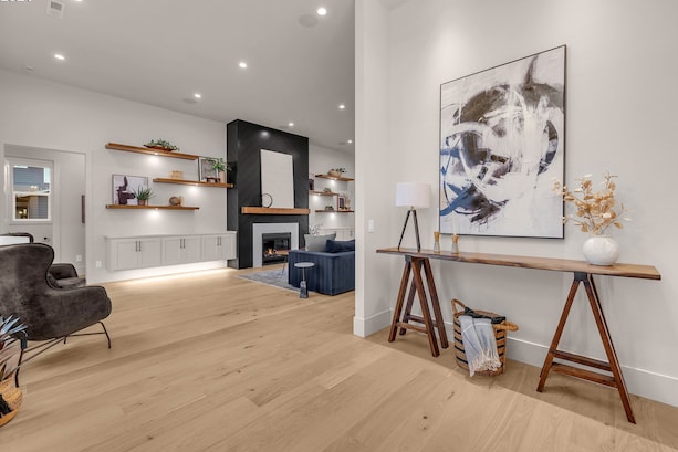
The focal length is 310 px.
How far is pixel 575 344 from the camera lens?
7.36ft

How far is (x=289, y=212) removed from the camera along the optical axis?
763cm

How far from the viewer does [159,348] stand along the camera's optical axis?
8.97 ft

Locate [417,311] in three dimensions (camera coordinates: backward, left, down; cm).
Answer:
(-315, -80, 86)

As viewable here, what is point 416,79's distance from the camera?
9.89 feet

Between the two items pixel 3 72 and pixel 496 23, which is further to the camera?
pixel 3 72

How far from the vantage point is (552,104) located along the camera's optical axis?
2.27 m

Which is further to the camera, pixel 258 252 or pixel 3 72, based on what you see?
pixel 258 252

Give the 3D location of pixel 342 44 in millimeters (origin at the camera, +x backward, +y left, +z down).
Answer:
(-3870, -40, -2295)

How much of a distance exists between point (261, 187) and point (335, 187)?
3.04 metres

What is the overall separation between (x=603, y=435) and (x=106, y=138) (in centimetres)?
719

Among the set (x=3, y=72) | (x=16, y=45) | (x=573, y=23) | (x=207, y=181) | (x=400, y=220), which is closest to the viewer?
(x=573, y=23)

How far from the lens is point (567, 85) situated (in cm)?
223

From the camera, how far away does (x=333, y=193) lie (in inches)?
363

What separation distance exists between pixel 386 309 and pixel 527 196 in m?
1.70

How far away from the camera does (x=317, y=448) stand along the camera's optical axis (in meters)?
1.56

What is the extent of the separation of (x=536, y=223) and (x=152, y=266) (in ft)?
19.7

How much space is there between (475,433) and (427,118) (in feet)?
8.18

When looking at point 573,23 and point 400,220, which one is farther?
point 400,220

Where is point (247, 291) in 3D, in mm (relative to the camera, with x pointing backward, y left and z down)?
(-4846, 1448, 1025)

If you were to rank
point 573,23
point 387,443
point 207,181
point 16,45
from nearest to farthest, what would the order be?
point 387,443, point 573,23, point 16,45, point 207,181

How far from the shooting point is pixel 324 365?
2420 mm

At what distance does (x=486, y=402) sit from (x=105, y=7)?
16.0 ft
